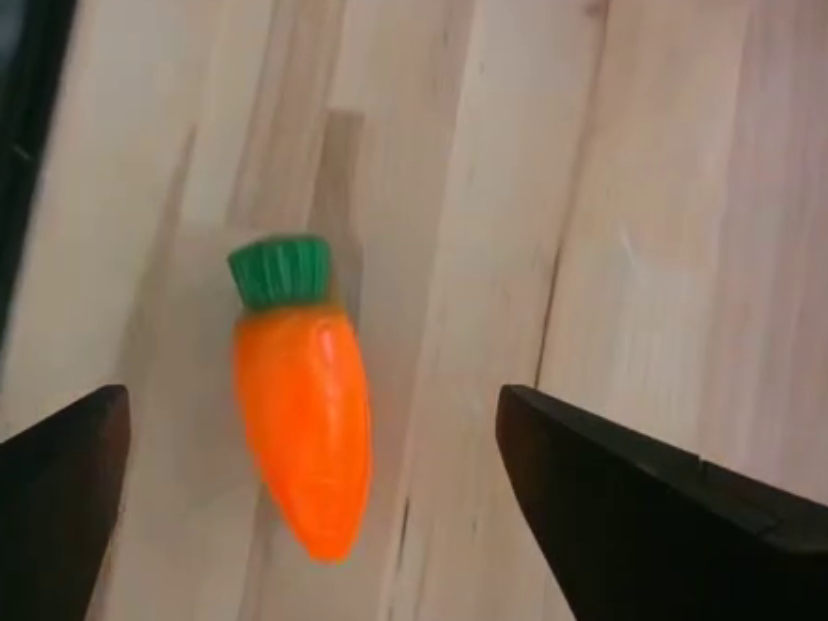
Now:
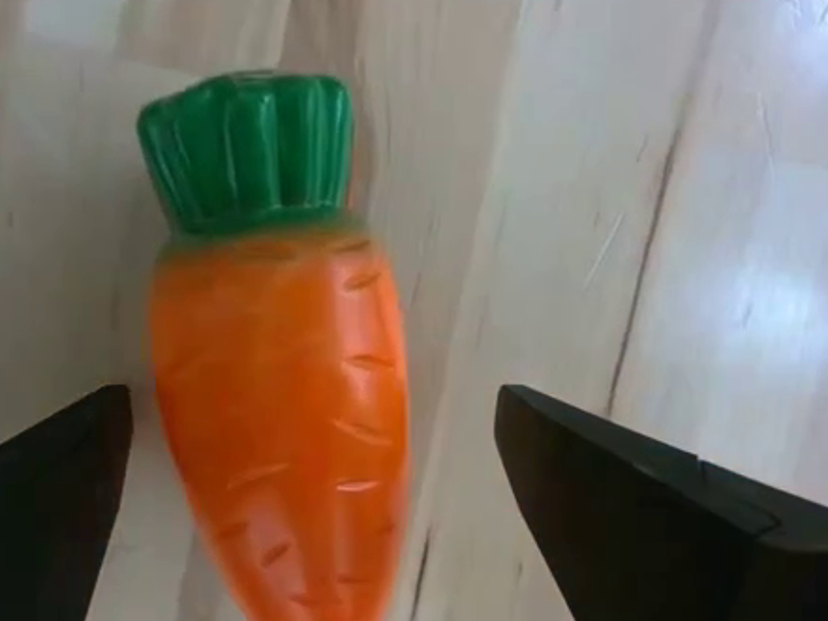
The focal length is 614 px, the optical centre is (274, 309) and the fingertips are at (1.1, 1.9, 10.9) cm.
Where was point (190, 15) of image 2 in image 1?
[260, 204]
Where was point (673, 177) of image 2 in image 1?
[561, 267]
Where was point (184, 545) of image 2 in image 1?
[257, 487]
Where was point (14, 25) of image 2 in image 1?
[177, 213]
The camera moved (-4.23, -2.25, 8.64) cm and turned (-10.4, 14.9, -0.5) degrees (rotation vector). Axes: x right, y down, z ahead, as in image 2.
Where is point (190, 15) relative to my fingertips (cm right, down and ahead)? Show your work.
Same point in image 1: (260, 204)
Lens distortion: small
Corrected for the turn = (260, 204) rotated by (10.4, -14.9, 0.5) degrees = (92, 76)
Parallax in x = 92 - 190 = -98 px
Pixels from centre = 92 - 274 = -182 px
Depth = (focal length × move right - pixels from centre × move ahead) / parallax = (614 × (-4.23) - (-182) × 8.64) / (-98) = (-2597.22 - (-1572.48)) / (-98) = -1024.74 / (-98) = 10.5 cm
Right of the camera = (x - centre x) × depth / focal length = (190 - 274) × 10.5 / 614 = -1.4 cm
Down from the camera = (y - centre y) × depth / focal length = (15 - 309) × 10.5 / 614 = -5.0 cm
Offset = (right, down, depth) - fingertips = (-1.4, -5.0, 10.5) - (1.1, 1.9, 10.9) = (-2.5, -6.9, -0.4) cm
Between the fingers? no
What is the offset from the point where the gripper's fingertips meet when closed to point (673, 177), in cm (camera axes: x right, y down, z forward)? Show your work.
Same point in image 1: (561, 267)
Lens distortion: small
Corrected for the turn = (561, 267) rotated by (10.4, -14.9, 0.5) degrees = (389, 162)
Parallax in x = 389 - 673 = -284 px
Pixels from centre = 389 - 274 = 115 px
Depth = (focal length × move right - pixels from centre × move ahead) / parallax = (614 × (-4.23) - 115 × 8.64) / (-284) = (-2597.22 - 993.6) / (-284) = -3590.82 / (-284) = 12.6 cm
Right of the camera = (x - centre x) × depth / focal length = (673 - 274) × 12.6 / 614 = 8.2 cm
Down from the camera = (y - centre y) × depth / focal length = (177 - 309) × 12.6 / 614 = -2.7 cm
Offset = (right, down, depth) - fingertips = (8.2, -2.7, 12.6) - (1.1, 1.9, 10.9) = (7.1, -4.6, 1.7) cm
Between the fingers? no
